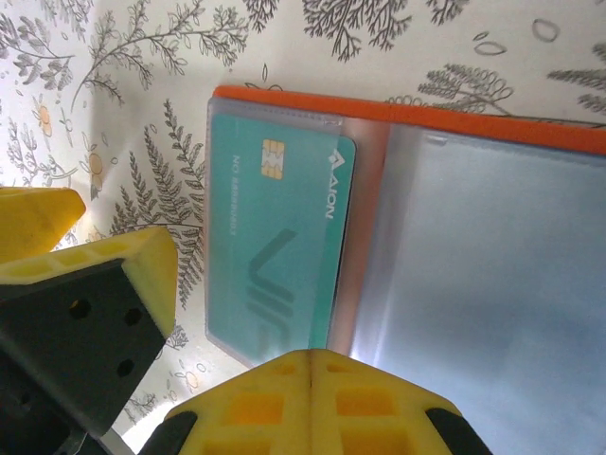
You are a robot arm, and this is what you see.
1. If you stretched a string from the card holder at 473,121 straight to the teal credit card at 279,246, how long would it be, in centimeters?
6.3 centimeters
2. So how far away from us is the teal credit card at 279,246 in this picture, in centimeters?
I'd say 11.4 centimeters.
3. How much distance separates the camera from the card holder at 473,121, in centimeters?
Roughly 8.3 centimeters from the viewpoint.
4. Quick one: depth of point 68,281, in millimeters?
101 millimeters.
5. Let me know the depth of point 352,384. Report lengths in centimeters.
7.2 centimeters from the camera.
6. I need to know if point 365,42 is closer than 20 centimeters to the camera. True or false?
True
